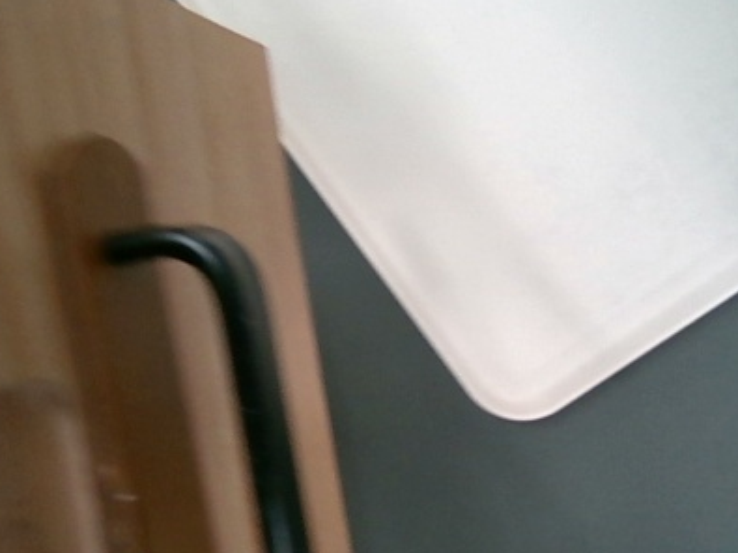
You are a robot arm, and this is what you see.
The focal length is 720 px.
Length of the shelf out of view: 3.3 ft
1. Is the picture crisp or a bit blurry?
A bit blurry.
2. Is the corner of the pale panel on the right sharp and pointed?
No, it's rounded.
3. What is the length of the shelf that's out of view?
The shelf is 3.3 ft long.
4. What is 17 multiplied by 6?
102
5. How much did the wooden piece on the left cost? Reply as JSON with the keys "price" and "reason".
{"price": null, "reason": "The photo can't show what it cost."}
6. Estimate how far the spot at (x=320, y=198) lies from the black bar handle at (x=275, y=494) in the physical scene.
29.3 centimeters
